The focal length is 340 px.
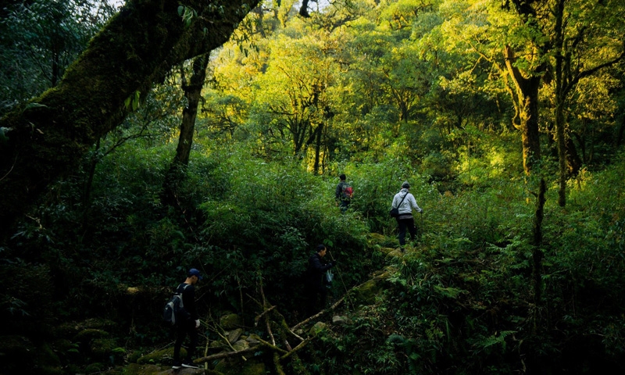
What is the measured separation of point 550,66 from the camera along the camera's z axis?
15117 mm

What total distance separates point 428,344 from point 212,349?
4.39m

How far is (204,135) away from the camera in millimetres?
23141

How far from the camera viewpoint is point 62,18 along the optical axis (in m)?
7.50

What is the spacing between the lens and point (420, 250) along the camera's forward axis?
27.6ft

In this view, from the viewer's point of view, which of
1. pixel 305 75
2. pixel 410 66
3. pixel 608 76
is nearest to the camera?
pixel 608 76

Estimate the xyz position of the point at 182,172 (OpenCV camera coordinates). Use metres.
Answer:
(-3.81, -0.45, 9.91)

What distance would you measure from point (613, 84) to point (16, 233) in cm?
2329

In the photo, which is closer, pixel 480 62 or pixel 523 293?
pixel 523 293

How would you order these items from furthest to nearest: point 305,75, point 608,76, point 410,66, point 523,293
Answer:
point 410,66, point 305,75, point 608,76, point 523,293

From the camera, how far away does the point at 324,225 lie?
988 centimetres

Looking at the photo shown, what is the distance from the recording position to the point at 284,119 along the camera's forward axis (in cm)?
2281

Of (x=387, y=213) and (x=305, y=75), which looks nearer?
(x=387, y=213)

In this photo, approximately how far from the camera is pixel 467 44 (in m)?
17.7

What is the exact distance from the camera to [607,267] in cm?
657

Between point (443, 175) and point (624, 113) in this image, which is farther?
point (443, 175)

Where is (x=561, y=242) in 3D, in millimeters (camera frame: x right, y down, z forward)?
(5701, 1262, 7750)

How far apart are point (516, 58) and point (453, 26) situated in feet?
11.6

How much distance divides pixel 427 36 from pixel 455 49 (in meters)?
3.13

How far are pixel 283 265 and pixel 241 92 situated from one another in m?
19.0

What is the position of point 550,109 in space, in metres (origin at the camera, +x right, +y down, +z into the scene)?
(11.93, -3.90, 16.97)

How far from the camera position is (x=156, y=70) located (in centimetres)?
306

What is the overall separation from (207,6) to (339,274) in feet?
24.6
